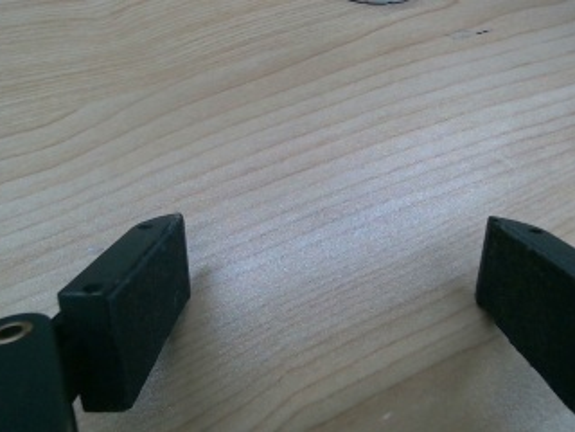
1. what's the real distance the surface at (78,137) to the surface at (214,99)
0.056 m
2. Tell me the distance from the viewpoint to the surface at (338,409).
0.114 m
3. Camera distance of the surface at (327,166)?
0.153 m
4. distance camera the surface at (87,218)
0.140 m
